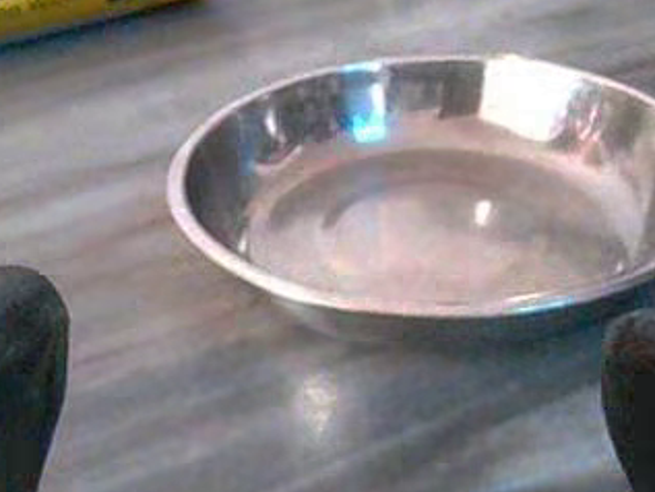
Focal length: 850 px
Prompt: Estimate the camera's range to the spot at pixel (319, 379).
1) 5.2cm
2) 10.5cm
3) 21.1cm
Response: 3

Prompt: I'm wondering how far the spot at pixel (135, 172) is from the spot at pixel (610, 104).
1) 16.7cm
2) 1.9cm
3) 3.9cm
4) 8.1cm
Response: 1

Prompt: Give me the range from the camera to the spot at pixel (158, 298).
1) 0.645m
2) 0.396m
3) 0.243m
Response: 3

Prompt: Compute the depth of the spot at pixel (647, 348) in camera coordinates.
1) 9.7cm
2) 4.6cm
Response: 1

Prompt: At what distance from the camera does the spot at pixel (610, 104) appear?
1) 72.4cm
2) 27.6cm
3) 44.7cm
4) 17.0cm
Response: 2

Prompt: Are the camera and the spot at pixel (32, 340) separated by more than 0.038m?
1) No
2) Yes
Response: 2

